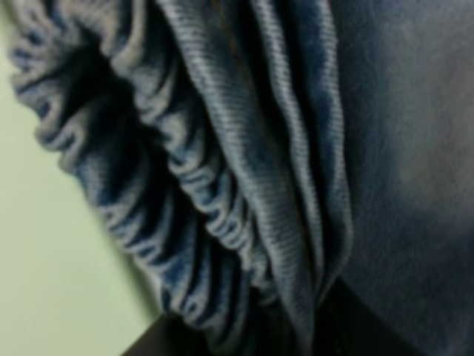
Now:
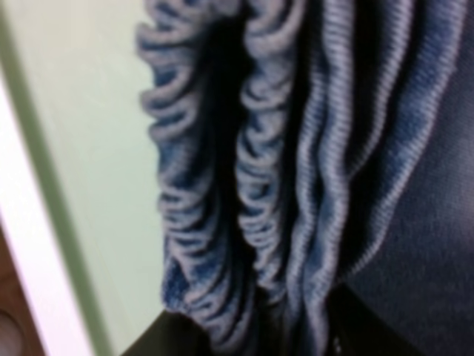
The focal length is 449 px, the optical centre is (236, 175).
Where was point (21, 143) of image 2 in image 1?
out of view
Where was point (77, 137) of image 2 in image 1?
out of view
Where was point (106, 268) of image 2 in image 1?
out of view
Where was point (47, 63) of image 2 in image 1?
out of view
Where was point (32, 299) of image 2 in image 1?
out of view
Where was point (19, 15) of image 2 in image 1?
out of view
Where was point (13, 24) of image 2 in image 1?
out of view
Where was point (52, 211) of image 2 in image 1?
out of view
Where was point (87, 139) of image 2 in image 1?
out of view
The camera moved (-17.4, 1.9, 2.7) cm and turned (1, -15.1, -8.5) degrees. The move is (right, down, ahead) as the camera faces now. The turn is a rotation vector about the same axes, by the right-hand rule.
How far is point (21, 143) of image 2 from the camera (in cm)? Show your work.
Match in image 1: out of view, so can't triangulate
Depth by eye ≈ 25.3 cm
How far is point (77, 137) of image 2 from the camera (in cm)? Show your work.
Match in image 1: out of view, so can't triangulate
Depth by eye ≈ 24.2 cm
